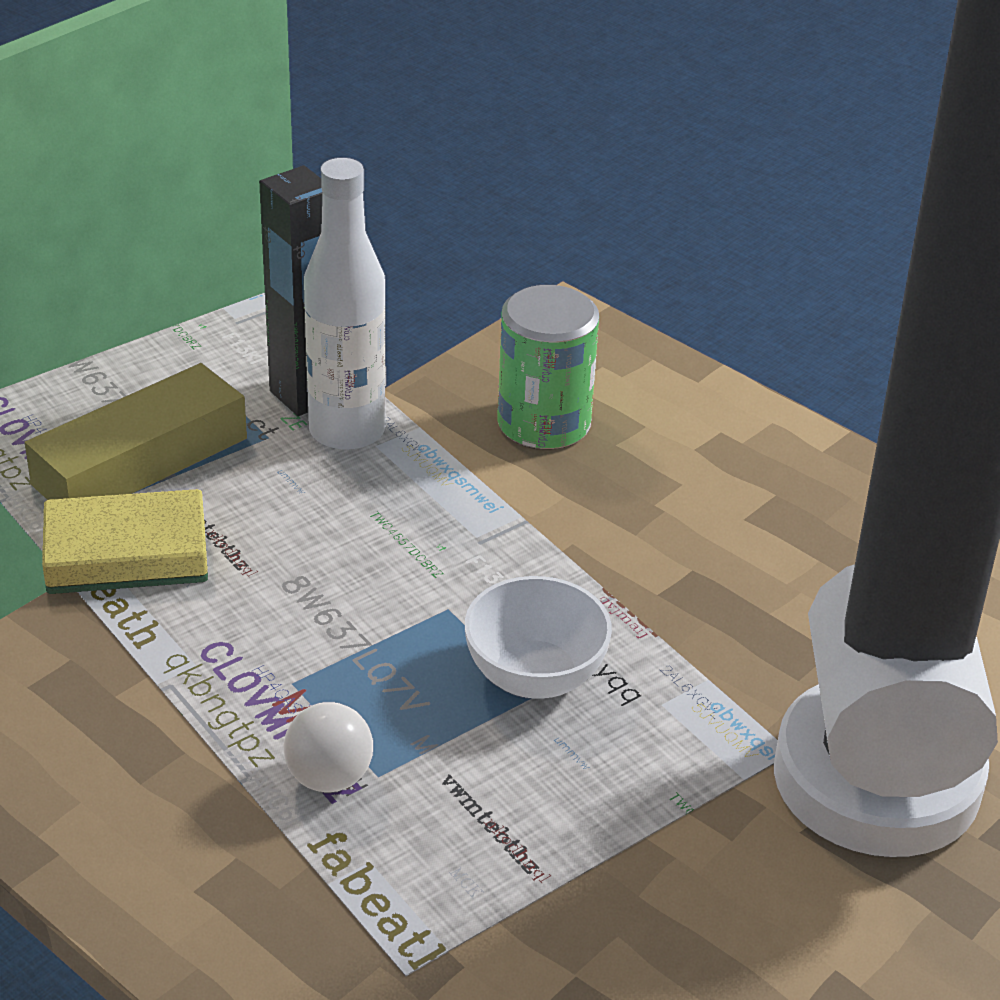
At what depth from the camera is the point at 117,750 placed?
1.313m

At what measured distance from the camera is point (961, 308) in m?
1.036

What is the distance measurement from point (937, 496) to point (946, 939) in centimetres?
28.8

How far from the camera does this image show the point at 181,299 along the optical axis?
193.2 centimetres

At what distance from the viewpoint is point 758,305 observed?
9.283 ft

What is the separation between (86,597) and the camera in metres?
1.423

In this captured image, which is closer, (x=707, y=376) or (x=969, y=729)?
(x=969, y=729)

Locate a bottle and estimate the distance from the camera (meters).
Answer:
(345, 318), 1.485 meters

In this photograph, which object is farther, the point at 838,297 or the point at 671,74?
the point at 671,74

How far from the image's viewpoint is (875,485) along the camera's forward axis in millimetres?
1146

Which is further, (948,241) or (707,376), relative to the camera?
(707,376)

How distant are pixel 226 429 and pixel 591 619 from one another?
0.348 m

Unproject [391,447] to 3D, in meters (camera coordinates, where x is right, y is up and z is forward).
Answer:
(-0.084, 0.041, 1.566)

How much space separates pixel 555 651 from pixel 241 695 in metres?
0.216

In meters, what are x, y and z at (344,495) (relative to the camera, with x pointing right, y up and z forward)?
(-0.117, 0.003, 1.519)

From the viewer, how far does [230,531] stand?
1.483m

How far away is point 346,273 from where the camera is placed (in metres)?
1.468

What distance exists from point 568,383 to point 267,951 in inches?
20.69

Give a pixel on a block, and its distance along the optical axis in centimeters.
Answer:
(138,437), 149.9 centimeters
